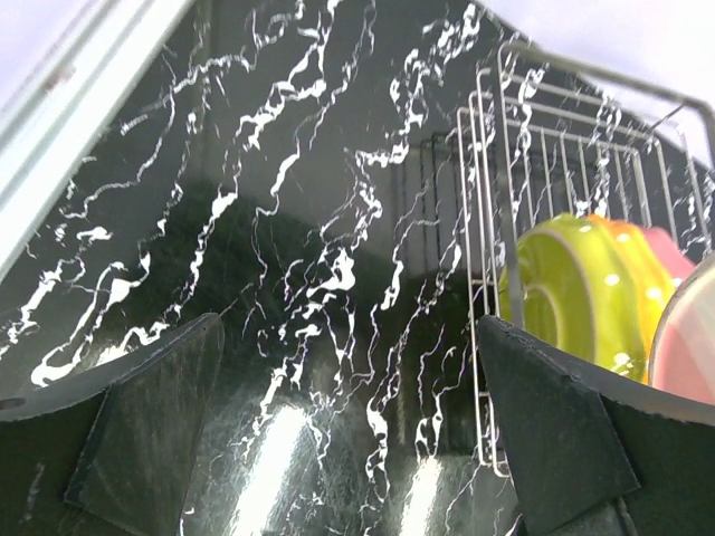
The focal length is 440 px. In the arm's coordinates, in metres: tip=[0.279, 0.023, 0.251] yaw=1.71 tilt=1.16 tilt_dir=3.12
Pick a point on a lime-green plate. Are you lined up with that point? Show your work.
Lime-green plate: at (560, 296)
Where the gripper would land if lowered straight down: (254, 362)
Gap right in the picture ≈ 0.199 m
Gap up in the picture ≈ 0.048 m
Picture right, in the arm's axes = (cos(yaw), sin(yaw)) = (cos(1.71), sin(1.71)) = (-0.139, 0.990)
Picture up, in the arm's axes = (-sin(yaw), cos(yaw)) = (-0.990, -0.139)
Move = gap right × picture right + gap up × picture up = 0.199 × (-0.139, 0.990) + 0.048 × (-0.990, -0.139) = (-0.075, 0.190) m
New position = tip + move = (0.279, 0.023) + (-0.075, 0.190) = (0.204, 0.213) m
Length of the move = √((-0.075)² + 0.190²) = 0.204 m
Lined up (within 0.02 m)? 0.204 ≥ 0.02, so no
